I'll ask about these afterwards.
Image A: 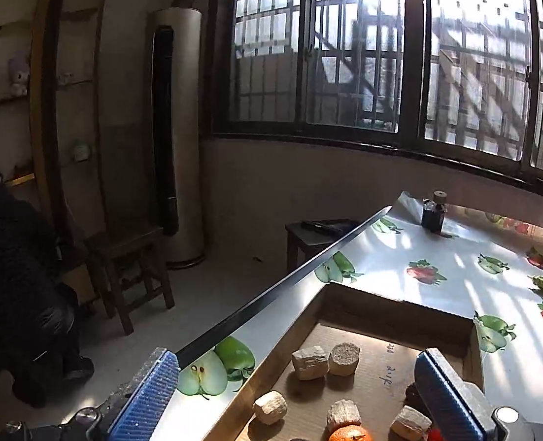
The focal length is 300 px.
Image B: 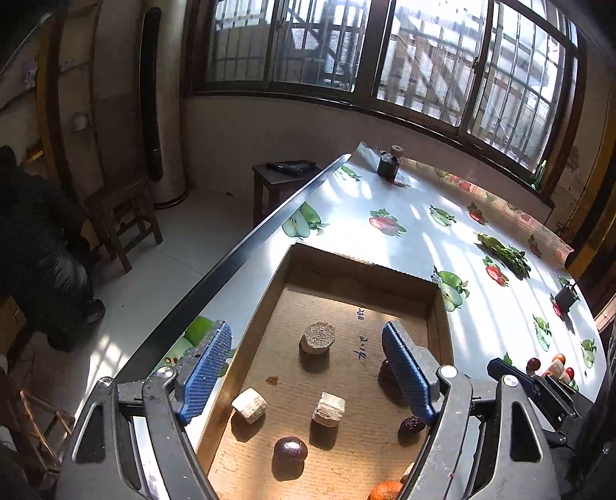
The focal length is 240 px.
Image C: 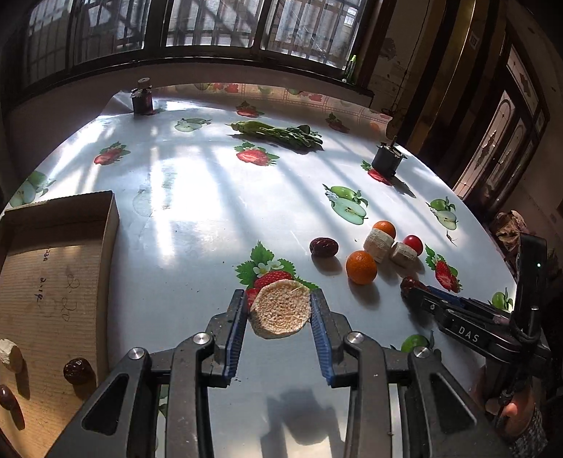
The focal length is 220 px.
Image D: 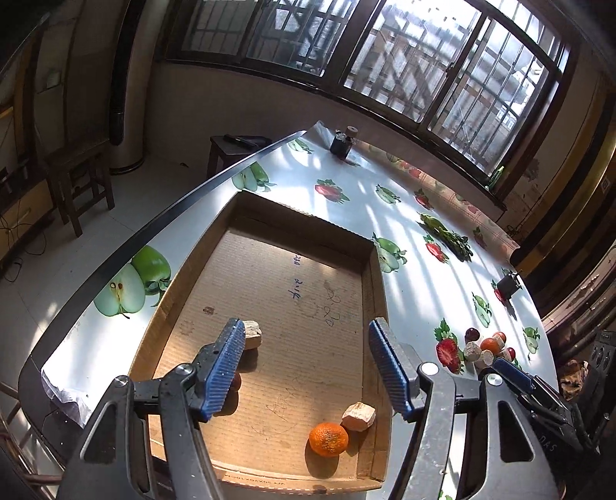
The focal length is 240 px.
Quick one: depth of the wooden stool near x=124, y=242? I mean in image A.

Around 134.4 centimeters.

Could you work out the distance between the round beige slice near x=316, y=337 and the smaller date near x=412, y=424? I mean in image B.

~13.1 centimeters

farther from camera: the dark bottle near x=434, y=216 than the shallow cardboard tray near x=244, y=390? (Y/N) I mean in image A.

Y

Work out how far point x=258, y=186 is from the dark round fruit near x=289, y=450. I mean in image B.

They're about 132.1 centimeters apart.

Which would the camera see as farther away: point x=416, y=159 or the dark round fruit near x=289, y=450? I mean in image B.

Point x=416, y=159 is the farther one.

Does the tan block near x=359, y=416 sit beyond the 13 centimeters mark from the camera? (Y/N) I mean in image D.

Y

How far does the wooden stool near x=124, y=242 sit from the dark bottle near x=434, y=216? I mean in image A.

It comes to 130.4 centimeters.

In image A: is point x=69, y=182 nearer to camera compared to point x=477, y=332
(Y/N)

N

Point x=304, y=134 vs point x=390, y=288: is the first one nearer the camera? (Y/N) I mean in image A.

N

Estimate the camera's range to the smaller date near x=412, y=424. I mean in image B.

16.6 centimeters, roughly.

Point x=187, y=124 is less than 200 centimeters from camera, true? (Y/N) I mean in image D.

Y

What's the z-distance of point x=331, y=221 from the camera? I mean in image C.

Approximately 29.1 centimeters.

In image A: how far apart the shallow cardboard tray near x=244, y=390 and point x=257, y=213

Looks like 172.3 centimeters.

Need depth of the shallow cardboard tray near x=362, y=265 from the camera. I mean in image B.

Approximately 28.8 centimeters.

